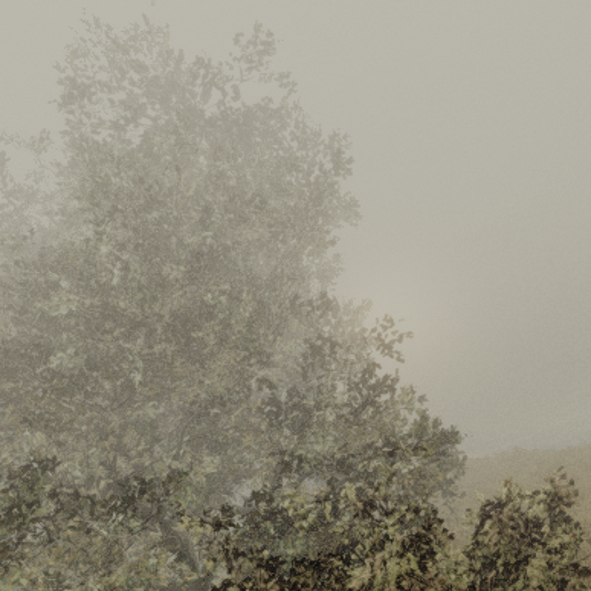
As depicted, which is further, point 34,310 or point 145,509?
point 145,509

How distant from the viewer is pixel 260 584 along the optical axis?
5703 mm

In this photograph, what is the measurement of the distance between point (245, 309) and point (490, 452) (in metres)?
28.2

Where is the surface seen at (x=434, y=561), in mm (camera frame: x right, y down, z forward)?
(1935, 3701, 6283)

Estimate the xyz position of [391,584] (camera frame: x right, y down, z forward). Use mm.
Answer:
(1266, 3796, 5950)

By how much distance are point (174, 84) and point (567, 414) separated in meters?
34.6

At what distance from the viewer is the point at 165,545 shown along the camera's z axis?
927 cm

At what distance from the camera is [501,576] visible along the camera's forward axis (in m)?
8.47

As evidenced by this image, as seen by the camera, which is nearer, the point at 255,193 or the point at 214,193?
the point at 255,193

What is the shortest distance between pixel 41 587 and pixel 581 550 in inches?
497

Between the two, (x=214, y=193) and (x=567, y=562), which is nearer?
(x=567, y=562)

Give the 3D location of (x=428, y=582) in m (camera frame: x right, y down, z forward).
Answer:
(1.86, 4.02, 6.30)

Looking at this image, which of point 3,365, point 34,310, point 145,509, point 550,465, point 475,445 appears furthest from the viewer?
point 475,445

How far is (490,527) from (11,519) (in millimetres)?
8116

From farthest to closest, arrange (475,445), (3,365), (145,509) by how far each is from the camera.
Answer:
(475,445), (145,509), (3,365)

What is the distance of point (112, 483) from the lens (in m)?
9.29

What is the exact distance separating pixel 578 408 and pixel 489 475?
1714cm

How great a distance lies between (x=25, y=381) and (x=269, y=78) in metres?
8.75

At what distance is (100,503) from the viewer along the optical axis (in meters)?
6.99

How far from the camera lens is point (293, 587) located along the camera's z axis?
5909 millimetres
